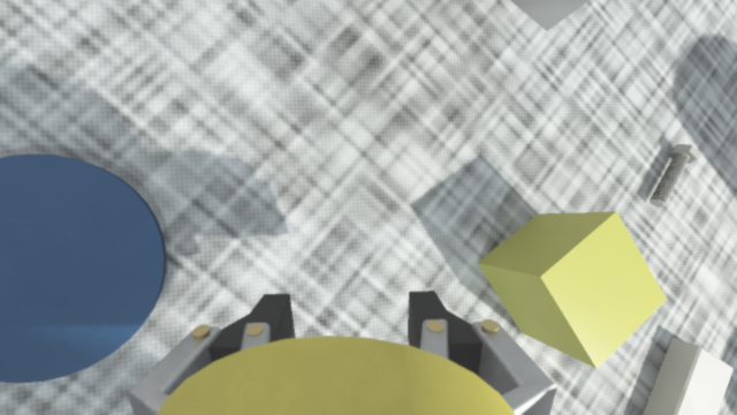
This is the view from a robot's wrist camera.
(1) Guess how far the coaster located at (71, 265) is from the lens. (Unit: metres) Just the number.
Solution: 0.141
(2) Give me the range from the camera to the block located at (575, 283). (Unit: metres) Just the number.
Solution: 0.145
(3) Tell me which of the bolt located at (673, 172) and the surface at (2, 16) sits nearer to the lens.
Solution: surface at (2, 16)
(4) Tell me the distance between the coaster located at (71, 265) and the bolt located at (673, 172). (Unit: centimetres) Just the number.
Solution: 32.4
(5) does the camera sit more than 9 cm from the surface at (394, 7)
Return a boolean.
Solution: True
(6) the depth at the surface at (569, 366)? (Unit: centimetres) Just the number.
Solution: 20.0
